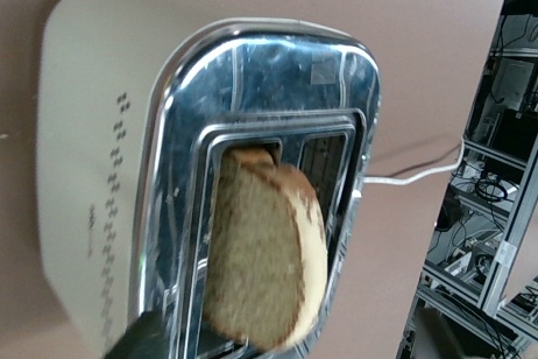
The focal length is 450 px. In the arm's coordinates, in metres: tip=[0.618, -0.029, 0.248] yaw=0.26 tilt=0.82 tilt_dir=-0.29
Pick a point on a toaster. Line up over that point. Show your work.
Toaster: pixel (91, 167)
Spot straight below the gripper: (192, 229)
Offset right in the image ≈ -0.021 m
Offset up in the image ≈ 0.016 m
Image right, in the arm's axes = (cos(yaw), sin(yaw)) = (cos(0.26), sin(0.26)) = (0.966, 0.257)
Image up, in the arm's axes = (-sin(yaw), cos(yaw)) = (-0.257, 0.966)
Move = offset right × image right + offset up × image up = -0.021 × (0.966, 0.257) + 0.016 × (-0.257, 0.966) = (-0.024, 0.010) m
Target = tip + move = (0.618, -0.029) + (-0.024, 0.010) = (0.594, -0.019) m
Length of the move = √((-0.024)² + 0.010²) = 0.026 m
Lined up to begin with (within 0.02 m)? 0.026 ≥ 0.02, so no
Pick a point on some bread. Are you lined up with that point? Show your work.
Bread: pixel (266, 260)
Spot straight below the gripper: (192, 229)
Offset right in the image ≈ 0.023 m
Offset up in the image ≈ -0.018 m
Image right, in the arm's axes = (cos(yaw), sin(yaw)) = (cos(0.26), sin(0.26)) = (0.966, 0.257)
Image up, in the arm's axes = (-sin(yaw), cos(yaw)) = (-0.257, 0.966)
Move = offset right × image right + offset up × image up = 0.023 × (0.966, 0.257) + (-0.018) × (-0.257, 0.966) = (0.027, -0.011) m
Target = tip + move = (0.618, -0.029) + (0.027, -0.011) = (0.645, -0.040) m
Length of the move = √(0.027² + (-0.011)²) = 0.029 m
Lined up (within 0.02 m)? 0.029 ≥ 0.02, so no
